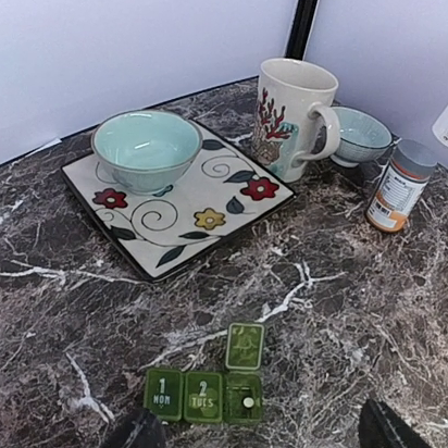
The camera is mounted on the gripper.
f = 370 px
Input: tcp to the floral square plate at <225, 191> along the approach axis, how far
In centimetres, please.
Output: Approx. 35.1 cm.
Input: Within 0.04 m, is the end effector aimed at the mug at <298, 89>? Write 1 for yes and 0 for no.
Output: 0
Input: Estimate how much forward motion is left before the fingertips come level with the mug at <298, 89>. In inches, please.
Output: That'd be 13.3 in.
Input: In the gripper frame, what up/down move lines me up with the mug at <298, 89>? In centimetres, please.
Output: It's 6.7 cm up in the gripper's frame.
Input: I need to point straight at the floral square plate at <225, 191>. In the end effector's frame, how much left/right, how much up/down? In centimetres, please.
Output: Shift 3.8 cm left and 5.2 cm down.
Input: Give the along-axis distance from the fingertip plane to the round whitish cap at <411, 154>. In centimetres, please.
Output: Roughly 31.6 cm.
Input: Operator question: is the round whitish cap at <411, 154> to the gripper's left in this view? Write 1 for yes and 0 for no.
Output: 0
